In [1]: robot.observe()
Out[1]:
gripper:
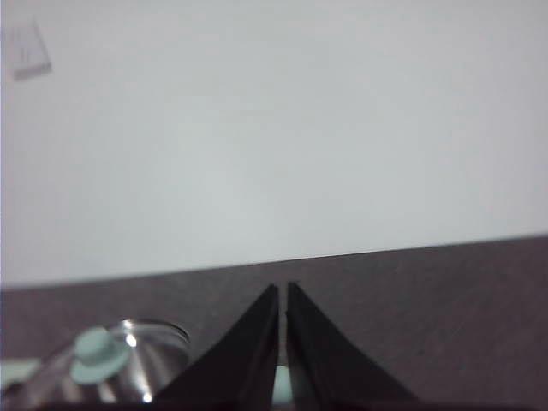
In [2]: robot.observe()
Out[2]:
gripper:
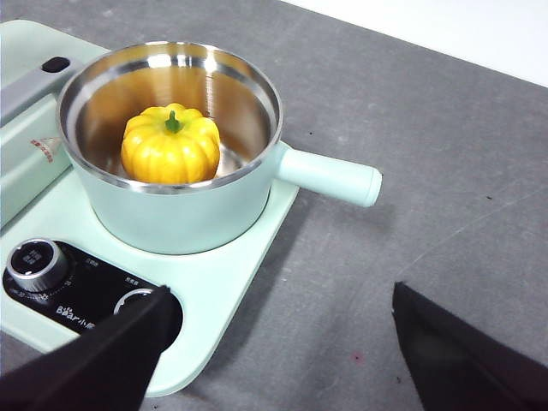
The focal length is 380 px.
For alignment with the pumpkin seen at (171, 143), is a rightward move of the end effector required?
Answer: No.
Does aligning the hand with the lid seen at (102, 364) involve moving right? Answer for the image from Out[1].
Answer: No.
